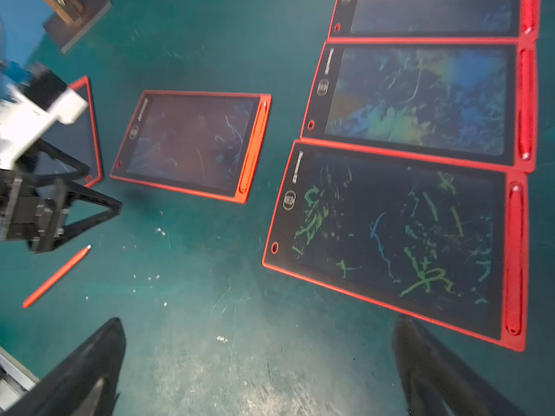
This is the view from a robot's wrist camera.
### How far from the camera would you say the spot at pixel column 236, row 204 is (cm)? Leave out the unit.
33.8

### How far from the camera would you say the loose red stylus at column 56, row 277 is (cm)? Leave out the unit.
36.1

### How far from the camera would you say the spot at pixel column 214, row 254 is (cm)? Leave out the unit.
32.6

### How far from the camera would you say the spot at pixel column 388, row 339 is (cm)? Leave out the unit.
27.0

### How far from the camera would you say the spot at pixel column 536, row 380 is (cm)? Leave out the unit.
24.4

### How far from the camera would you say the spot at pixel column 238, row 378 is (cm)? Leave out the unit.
28.4

